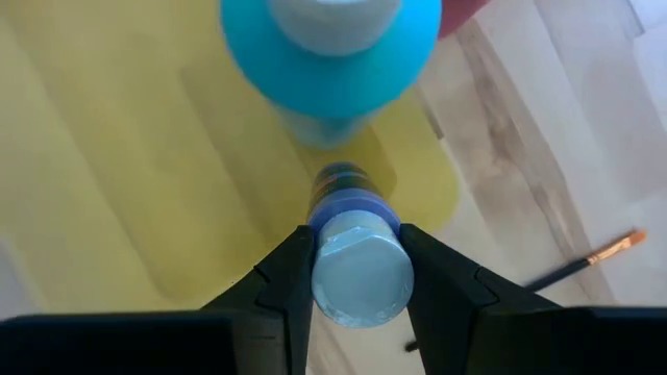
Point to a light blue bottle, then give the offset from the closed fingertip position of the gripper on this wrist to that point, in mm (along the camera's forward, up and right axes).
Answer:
(332,52), offset (-40, 45, -10)

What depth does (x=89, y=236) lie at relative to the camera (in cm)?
20.9

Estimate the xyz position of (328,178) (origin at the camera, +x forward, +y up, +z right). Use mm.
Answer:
(148, 3, -1)

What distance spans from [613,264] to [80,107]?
0.353 meters

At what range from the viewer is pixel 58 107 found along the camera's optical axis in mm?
205

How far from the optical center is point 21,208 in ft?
0.681

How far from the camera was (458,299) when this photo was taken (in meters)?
0.069

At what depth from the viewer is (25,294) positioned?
21.0 cm

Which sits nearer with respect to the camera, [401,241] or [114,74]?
[401,241]

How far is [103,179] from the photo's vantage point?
0.208 m

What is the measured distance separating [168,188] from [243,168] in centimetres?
4.8

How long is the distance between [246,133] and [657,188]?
26.6 centimetres

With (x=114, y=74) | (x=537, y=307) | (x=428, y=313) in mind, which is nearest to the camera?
(x=537, y=307)

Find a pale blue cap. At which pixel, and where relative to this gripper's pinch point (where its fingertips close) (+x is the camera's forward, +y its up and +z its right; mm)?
(357, 273), offset (-25, -3, -4)

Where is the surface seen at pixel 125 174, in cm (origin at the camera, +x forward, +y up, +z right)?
(20.9, 0.6, -12.7)

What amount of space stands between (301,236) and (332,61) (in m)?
0.047

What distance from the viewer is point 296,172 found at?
8.33 inches

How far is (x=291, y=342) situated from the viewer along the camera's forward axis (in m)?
0.067

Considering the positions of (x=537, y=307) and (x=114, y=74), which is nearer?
(x=537, y=307)
